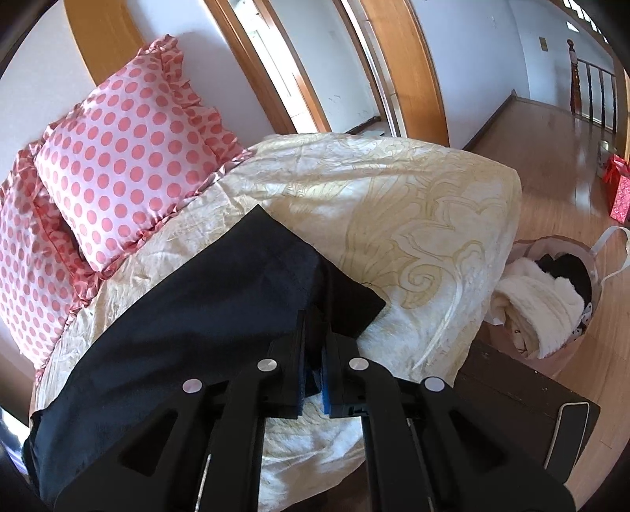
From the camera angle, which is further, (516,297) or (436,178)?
(516,297)

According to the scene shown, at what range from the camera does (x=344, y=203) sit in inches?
7.77

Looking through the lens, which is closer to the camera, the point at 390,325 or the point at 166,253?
the point at 390,325

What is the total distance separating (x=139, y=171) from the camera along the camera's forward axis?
33.2 cm

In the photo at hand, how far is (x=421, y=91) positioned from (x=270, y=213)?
135.9 centimetres

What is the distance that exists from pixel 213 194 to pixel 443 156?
1.069 ft

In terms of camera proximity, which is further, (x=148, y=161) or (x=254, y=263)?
(x=148, y=161)

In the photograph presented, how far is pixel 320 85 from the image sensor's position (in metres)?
1.96

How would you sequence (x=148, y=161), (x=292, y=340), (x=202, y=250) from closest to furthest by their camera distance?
(x=292, y=340) < (x=202, y=250) < (x=148, y=161)

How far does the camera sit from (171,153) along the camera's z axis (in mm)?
355

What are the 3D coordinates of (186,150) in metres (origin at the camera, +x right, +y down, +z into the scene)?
(-0.235, -0.195, 0.373)

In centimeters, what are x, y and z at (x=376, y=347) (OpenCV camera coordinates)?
(3.0, 4.4, 10.9)

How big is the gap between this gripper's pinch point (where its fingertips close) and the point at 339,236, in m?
0.07

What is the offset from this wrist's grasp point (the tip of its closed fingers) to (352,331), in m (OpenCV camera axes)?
(0.018, 0.000, -0.014)

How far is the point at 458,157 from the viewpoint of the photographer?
0.18 meters

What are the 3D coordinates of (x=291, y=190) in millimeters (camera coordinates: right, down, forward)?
(-24, -70, 249)

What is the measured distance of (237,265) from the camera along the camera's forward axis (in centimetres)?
18.8

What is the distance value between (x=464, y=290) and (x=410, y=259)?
0.123 ft

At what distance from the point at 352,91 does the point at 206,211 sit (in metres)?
2.59

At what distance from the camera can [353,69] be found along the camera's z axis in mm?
2030

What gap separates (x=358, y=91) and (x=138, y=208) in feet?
8.69

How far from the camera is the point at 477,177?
0.519 feet

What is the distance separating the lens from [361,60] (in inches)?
77.74

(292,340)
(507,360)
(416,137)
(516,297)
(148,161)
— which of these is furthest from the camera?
(416,137)

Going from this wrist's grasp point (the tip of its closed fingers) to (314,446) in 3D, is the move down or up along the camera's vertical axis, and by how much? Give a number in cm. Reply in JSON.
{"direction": "down", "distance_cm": 5.1}

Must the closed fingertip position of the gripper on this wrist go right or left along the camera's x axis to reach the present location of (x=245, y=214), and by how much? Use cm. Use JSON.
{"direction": "left", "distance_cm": 7.0}

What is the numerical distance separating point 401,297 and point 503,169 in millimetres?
153
